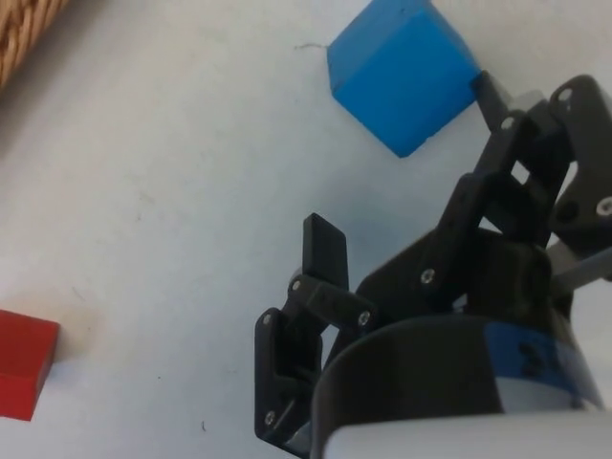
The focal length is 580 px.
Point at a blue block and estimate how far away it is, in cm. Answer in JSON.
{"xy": [403, 69], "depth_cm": 24.2}
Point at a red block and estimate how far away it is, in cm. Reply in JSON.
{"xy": [29, 338], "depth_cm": 39.4}
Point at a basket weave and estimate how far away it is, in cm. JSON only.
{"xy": [24, 18], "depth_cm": 21.6}
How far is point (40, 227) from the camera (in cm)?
35.6
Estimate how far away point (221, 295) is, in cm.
39.7
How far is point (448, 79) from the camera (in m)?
0.245
